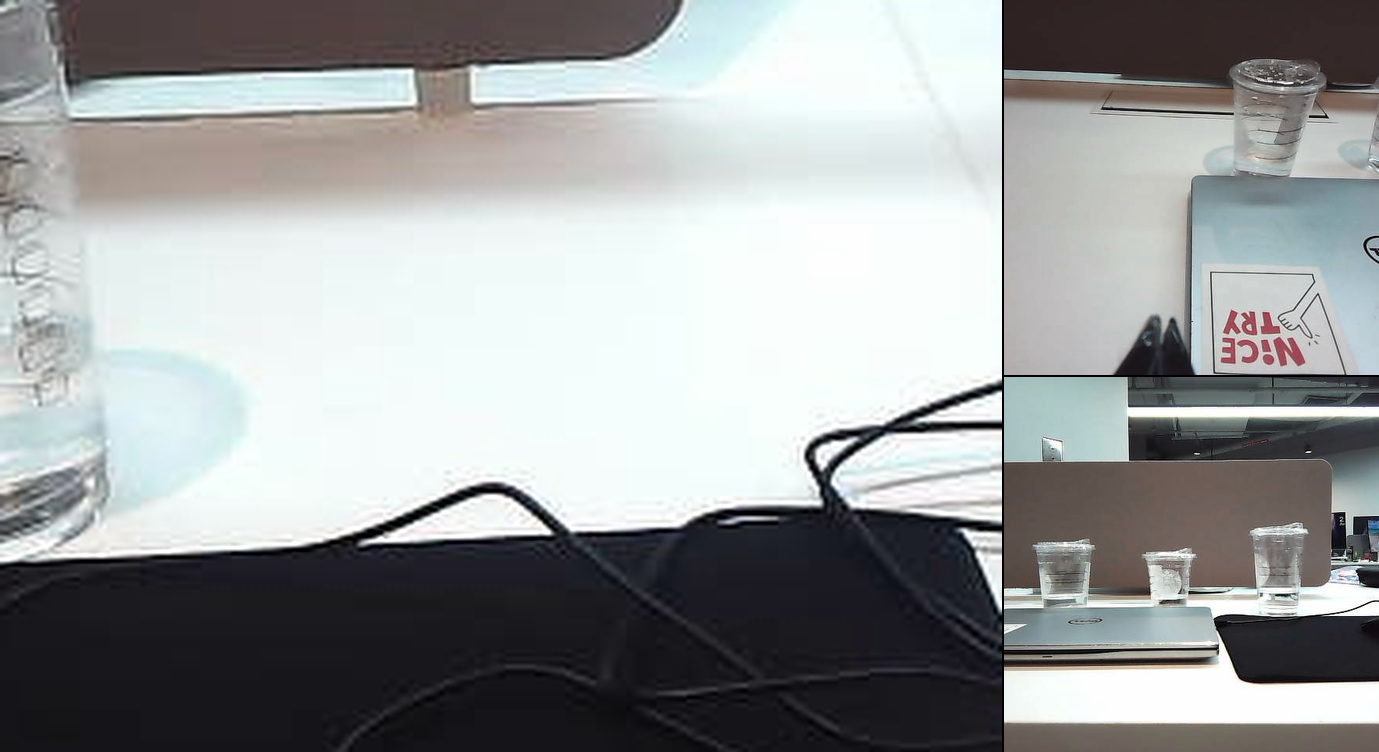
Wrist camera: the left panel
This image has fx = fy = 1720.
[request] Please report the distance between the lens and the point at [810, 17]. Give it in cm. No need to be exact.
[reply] 83 cm.
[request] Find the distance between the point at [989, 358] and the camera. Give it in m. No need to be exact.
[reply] 0.51 m.
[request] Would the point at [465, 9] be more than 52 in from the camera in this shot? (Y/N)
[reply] N.
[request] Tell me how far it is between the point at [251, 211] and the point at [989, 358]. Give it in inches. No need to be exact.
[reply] 11 in.
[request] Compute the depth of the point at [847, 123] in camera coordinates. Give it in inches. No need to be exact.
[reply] 27 in.
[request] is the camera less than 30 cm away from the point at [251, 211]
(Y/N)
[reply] N.
